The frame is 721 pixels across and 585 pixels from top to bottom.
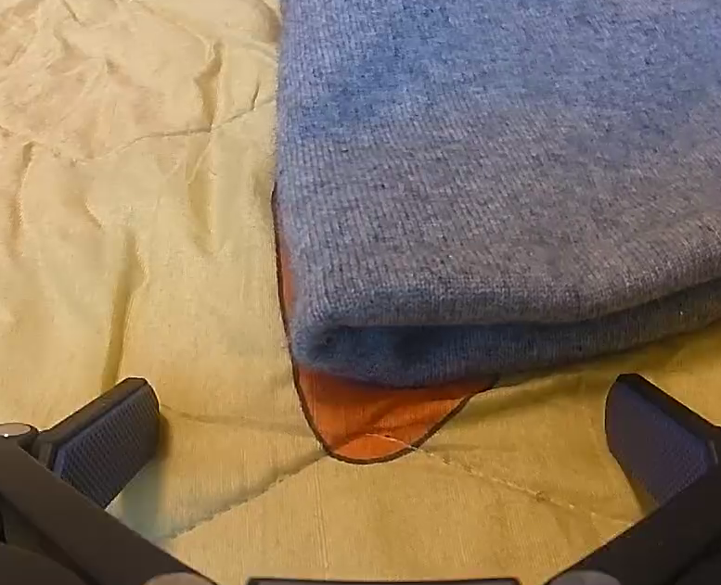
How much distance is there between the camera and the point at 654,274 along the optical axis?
146 millimetres

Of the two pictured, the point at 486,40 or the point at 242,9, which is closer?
the point at 486,40

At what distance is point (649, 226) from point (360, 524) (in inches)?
3.84

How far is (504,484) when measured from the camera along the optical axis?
137 mm

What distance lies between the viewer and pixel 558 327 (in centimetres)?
15.0

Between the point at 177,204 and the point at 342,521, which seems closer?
the point at 342,521

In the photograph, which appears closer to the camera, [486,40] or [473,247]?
[473,247]

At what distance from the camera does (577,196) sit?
0.170m

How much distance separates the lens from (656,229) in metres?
0.158

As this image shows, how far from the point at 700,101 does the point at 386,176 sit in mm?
113

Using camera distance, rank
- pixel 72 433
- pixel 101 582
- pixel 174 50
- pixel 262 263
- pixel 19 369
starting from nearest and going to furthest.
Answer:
pixel 101 582
pixel 72 433
pixel 19 369
pixel 262 263
pixel 174 50

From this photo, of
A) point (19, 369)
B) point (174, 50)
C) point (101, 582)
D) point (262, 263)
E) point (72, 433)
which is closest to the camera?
point (101, 582)

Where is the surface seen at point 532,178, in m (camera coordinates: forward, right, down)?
(0.171, 0.043, -0.029)

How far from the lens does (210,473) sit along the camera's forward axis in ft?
0.465

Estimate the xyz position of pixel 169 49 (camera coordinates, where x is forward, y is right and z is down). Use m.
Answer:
(0.271, -0.081, -0.100)

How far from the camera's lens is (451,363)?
5.90 inches

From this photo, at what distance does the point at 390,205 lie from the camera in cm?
15.9

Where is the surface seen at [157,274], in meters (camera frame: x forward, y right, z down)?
(0.181, -0.054, -0.004)

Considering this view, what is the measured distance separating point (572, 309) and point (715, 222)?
0.045 meters

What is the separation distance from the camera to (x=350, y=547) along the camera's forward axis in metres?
0.129

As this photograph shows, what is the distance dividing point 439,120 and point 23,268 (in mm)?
125

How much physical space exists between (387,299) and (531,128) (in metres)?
0.080
